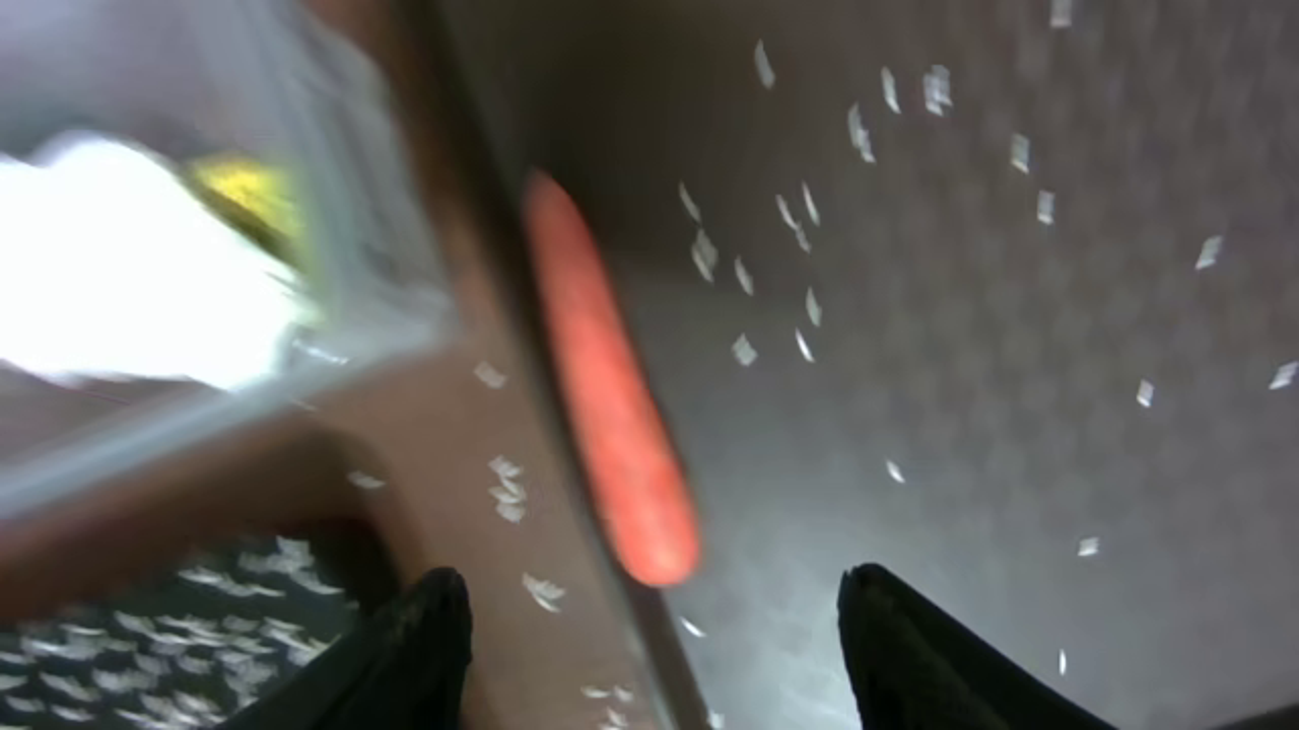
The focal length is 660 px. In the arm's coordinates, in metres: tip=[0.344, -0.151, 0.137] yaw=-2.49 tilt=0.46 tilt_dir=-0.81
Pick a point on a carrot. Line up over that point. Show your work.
Carrot: pixel (634, 469)
Going straight down, the gripper lands at: (670, 475)
Error right in the image ≈ -0.012 m
Error up in the image ≈ 0.001 m
Image right, in the arm's axes = (cos(yaw), sin(yaw)) = (cos(-2.49), sin(-2.49)) = (-0.795, -0.606)
Image up, in the arm's axes = (-sin(yaw), cos(yaw)) = (0.606, -0.795)
Move = error right · image right + error up · image up = -0.012 · (-0.795, -0.606) + 0.001 · (0.606, -0.795) = (0.010, 0.006) m
Target = tip + move = (0.344, -0.151) + (0.010, 0.006) = (0.354, -0.145) m
Distance to move = √(0.010² + 0.006²) = 0.012 m
Lined up before moving (within 0.02 m)? 0.012 < 0.02, so yes
